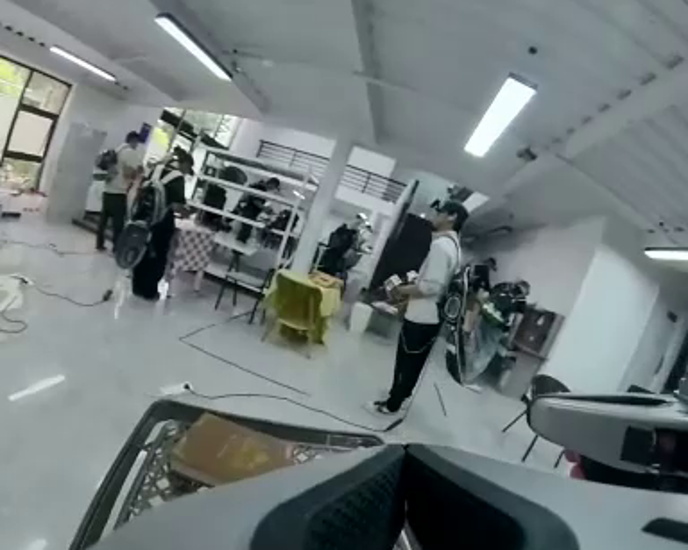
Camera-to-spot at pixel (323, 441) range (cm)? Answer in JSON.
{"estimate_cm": 63}

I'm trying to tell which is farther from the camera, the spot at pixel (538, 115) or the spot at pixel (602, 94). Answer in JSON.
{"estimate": "spot at pixel (538, 115)"}

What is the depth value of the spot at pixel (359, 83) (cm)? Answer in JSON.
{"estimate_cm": 249}

